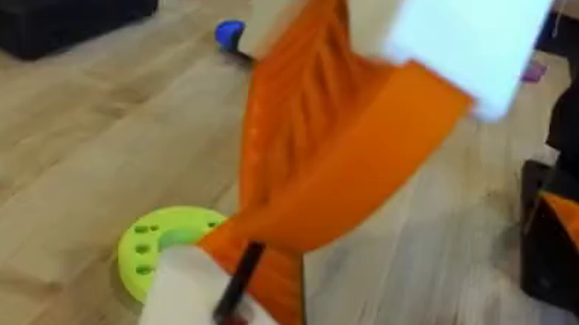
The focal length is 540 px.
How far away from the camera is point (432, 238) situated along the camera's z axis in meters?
0.443

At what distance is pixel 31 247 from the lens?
1.208ft

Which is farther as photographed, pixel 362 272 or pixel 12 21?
pixel 12 21

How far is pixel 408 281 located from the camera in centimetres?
39.7

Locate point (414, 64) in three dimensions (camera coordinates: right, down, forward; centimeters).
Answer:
(2.2, -1.7, 9.5)

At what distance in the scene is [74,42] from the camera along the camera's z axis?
627mm

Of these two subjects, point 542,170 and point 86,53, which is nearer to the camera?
point 542,170

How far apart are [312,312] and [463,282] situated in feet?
0.413

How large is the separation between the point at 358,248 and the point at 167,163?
182 mm

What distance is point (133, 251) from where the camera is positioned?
353mm

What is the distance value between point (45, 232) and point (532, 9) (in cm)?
36.3

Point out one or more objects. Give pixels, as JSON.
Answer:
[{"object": "thin dark screw", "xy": [240, 285]}]

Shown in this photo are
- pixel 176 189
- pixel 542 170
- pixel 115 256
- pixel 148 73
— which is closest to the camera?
pixel 115 256

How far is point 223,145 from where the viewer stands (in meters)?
0.510

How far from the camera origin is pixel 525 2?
100 millimetres

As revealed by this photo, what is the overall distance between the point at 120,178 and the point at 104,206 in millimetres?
38

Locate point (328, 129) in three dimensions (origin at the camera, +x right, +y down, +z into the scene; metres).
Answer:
(0.008, -0.007, 0.109)

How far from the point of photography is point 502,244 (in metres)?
0.450
